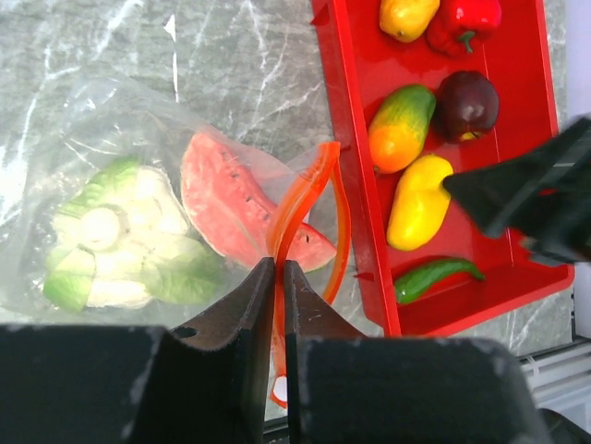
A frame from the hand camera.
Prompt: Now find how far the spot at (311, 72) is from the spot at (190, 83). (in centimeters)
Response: Best guess: 13.7 centimeters.

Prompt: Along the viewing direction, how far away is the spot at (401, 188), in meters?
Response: Close to 0.409 meters.

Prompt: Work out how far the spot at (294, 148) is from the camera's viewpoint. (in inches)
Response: Maybe 15.9 inches.

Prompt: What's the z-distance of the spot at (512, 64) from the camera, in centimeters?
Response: Around 46.4 centimeters.

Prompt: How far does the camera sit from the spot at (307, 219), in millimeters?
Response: Maybe 405 millimeters.

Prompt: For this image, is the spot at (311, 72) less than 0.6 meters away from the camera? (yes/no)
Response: Yes.

